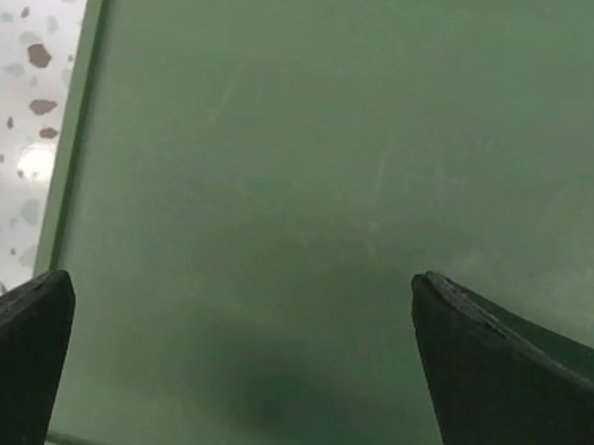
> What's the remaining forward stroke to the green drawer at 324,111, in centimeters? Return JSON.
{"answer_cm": 5.7}
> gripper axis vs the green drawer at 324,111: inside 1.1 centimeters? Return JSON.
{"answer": false}
